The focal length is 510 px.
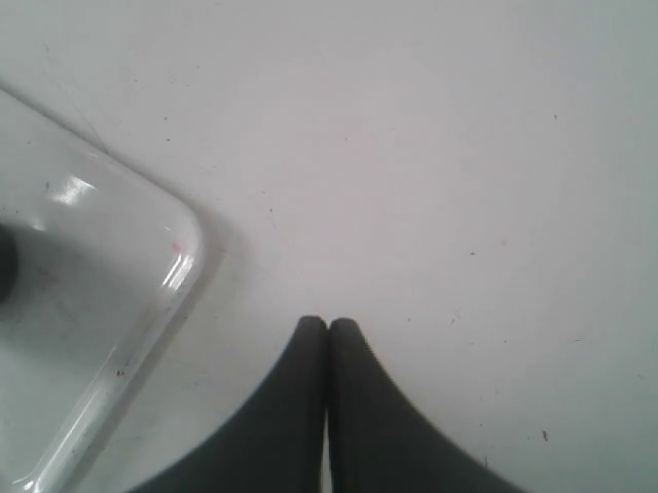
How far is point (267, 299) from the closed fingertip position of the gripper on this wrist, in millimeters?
172

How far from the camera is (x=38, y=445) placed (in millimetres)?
280

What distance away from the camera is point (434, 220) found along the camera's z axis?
0.291m

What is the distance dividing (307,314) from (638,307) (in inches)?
7.15

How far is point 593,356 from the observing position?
0.277 meters

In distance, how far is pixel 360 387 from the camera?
0.282ft

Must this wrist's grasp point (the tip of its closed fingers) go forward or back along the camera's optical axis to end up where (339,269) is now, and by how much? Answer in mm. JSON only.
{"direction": "forward", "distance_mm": 169}

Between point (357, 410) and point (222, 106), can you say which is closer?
point (357, 410)

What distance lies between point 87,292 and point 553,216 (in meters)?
0.268

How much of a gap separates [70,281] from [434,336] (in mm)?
208

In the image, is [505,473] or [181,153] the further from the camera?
[181,153]

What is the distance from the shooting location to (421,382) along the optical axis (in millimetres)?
278

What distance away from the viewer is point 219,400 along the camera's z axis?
0.923 feet

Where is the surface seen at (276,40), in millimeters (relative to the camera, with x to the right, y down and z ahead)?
(-31, -113, 311)

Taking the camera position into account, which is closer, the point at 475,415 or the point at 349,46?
the point at 475,415

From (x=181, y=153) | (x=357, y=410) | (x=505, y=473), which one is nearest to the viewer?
(x=357, y=410)

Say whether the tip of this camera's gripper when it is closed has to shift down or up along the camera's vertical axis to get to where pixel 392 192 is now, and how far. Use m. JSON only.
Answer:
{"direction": "up", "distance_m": 0.051}

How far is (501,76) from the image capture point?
302 millimetres

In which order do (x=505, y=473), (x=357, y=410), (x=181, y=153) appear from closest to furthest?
(x=357, y=410)
(x=505, y=473)
(x=181, y=153)

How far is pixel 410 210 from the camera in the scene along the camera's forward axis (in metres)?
0.292

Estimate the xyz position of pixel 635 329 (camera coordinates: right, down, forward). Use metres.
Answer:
(0.168, 0.057, 0.278)

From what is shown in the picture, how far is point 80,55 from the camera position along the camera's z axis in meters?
0.314

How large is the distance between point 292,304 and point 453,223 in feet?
0.338

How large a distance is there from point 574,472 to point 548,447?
18 mm

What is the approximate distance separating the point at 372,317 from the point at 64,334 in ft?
0.570

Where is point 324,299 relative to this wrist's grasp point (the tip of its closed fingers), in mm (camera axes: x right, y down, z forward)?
(-1, 11, 167)

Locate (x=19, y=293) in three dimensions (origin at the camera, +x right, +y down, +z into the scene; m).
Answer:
(-0.176, 0.039, 0.292)
